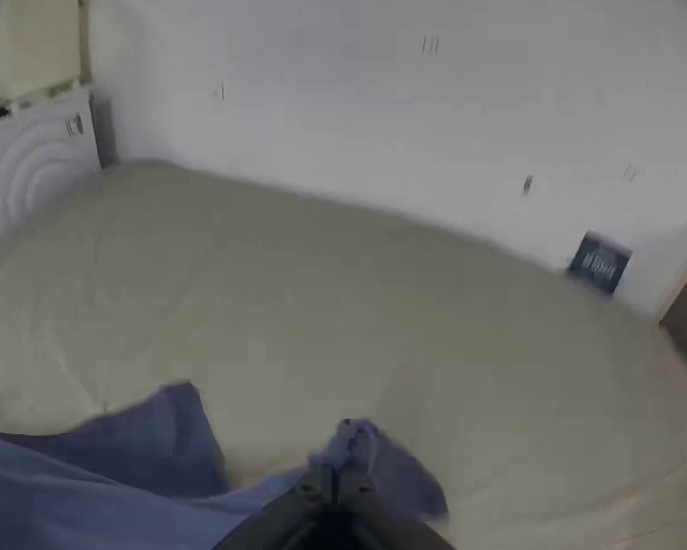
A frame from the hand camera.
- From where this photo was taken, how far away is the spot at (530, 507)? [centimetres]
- 30.7 cm
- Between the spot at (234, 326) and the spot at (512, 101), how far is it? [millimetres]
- 818 mm
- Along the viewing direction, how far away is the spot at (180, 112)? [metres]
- 1.038 m
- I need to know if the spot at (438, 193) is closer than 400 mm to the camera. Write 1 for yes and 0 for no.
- 0
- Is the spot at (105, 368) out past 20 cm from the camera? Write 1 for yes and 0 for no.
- 1
